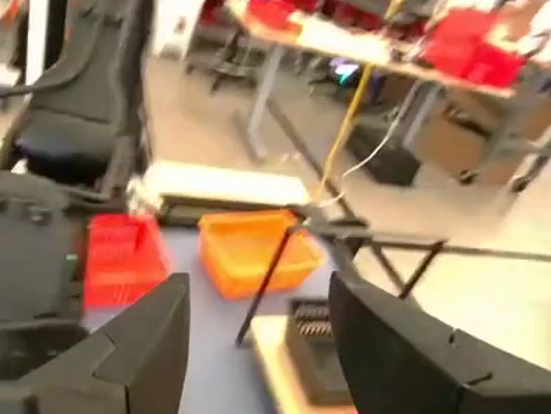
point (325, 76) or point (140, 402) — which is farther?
point (325, 76)

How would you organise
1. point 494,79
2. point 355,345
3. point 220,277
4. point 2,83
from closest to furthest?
point 355,345
point 220,277
point 2,83
point 494,79

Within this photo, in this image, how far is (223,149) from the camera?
2727 millimetres

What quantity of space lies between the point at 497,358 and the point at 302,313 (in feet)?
1.397

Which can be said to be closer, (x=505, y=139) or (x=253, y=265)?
(x=253, y=265)

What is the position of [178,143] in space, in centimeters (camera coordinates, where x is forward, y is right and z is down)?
(261.9, -57.7, -37.2)

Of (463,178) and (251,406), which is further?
(463,178)

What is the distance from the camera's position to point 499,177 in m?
3.632

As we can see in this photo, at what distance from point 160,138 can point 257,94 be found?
0.692 metres

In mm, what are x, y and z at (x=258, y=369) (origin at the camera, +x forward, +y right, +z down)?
(517, -21, 186)

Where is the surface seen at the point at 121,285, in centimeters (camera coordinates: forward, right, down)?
(49.3, -17.5, 8.9)

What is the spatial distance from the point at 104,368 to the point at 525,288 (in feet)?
9.379

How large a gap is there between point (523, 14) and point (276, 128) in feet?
5.753

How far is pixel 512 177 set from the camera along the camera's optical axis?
373.4 cm

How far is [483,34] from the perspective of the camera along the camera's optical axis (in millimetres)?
2677

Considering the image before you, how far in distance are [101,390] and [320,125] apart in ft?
11.681

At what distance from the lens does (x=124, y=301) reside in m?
0.512

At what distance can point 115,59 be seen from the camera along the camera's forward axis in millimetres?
325

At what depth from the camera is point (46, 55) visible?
2038 millimetres

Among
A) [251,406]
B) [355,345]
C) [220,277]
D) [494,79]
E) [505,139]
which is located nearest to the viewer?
[355,345]

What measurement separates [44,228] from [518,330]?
2.393 metres

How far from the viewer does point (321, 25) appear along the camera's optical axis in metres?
2.810

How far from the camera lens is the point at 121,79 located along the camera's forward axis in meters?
0.333
